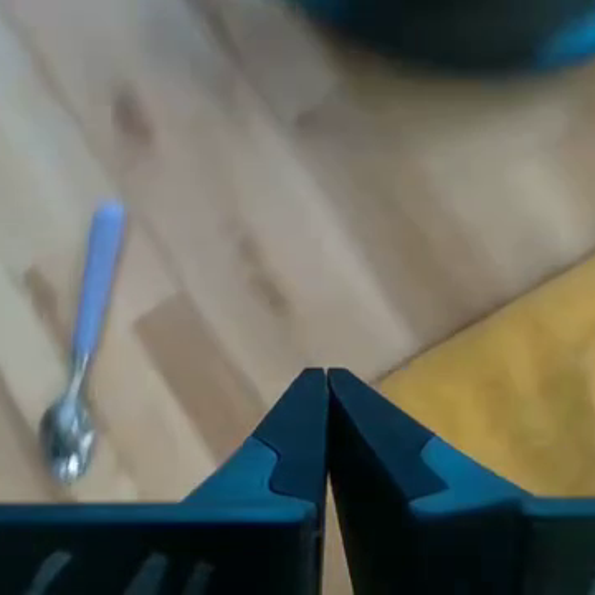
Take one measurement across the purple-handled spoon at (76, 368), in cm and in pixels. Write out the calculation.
Actual size ~ 16.8 cm
Endpoints: (61, 481), (99, 207)
Apparent size = sqrt((99 - 61)**2 + (481 - 207)**2) = 277 px
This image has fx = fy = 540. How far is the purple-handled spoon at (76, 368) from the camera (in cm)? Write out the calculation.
Depth = focal length * actual size / apparent size = 540 * 16.8 / 277 = 32.8 cm
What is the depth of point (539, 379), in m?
0.269
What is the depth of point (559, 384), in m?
0.267
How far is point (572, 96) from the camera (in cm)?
27.4
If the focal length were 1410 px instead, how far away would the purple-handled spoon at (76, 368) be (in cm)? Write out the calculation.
Depth = focal length * actual size / apparent size = 1410 * 16.8 / 277 = 85.5 cm
